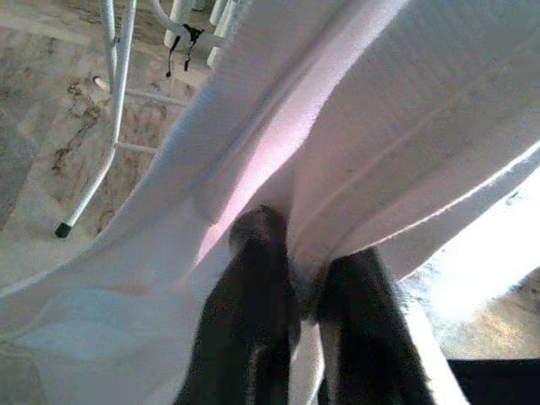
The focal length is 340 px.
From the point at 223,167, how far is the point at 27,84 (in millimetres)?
1196

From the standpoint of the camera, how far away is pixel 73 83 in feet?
3.547

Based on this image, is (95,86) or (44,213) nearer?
(44,213)

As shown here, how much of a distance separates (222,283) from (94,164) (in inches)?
39.49

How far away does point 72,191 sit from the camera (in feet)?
2.866

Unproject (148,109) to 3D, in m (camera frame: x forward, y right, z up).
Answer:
(1.128, -0.396, 0.291)

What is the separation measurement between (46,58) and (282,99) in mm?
1320

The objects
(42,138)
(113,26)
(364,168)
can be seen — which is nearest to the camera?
(364,168)

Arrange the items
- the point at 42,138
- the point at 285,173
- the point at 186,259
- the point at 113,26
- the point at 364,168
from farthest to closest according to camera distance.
the point at 42,138, the point at 113,26, the point at 186,259, the point at 285,173, the point at 364,168

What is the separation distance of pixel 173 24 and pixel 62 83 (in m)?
0.541

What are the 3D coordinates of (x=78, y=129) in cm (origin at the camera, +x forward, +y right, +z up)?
(98.7, -54.9, 19.7)

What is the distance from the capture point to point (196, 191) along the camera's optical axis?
4.21 inches

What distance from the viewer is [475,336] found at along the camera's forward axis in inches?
42.47

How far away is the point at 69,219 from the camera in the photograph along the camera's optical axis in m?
0.797

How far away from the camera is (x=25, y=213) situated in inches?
31.79

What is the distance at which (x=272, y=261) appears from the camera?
2.43 inches

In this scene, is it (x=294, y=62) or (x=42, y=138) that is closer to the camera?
(x=294, y=62)

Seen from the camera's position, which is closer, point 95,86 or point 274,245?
point 274,245

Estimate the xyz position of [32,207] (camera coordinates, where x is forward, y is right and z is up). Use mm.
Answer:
(820, -567, -22)

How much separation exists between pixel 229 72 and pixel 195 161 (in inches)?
1.18

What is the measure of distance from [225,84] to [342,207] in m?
0.044

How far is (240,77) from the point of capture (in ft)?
0.266

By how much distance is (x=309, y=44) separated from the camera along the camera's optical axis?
0.232 feet
